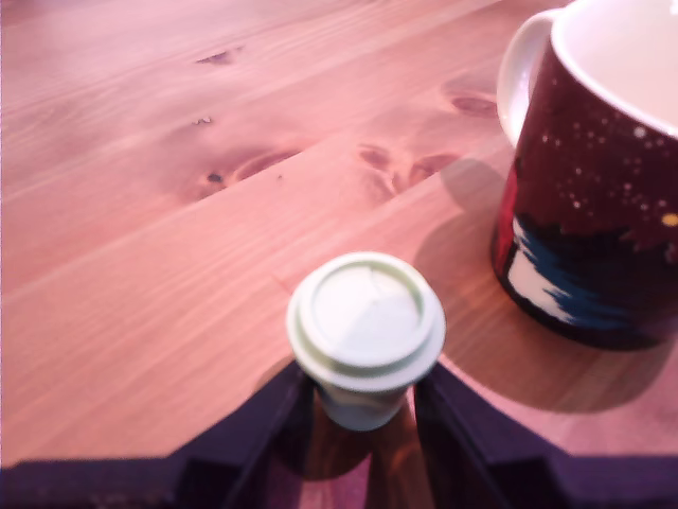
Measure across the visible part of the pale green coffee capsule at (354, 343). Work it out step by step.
Actual size: about 3.3 cm
Edges: (306, 372), (436, 296)
Apparent size = sqrt((436 - 306)^2 + (372 - 296)^2) = 151 px
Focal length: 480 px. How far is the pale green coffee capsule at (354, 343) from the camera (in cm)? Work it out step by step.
Depth = focal length * actual size / apparent size = 480 * 3.3 / 151 = 10.5 cm
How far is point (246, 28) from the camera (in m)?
0.280
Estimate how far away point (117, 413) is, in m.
0.133
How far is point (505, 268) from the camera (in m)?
0.160
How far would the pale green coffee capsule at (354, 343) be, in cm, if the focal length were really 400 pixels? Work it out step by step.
Depth = focal length * actual size / apparent size = 400 * 3.3 / 151 = 8.7 cm
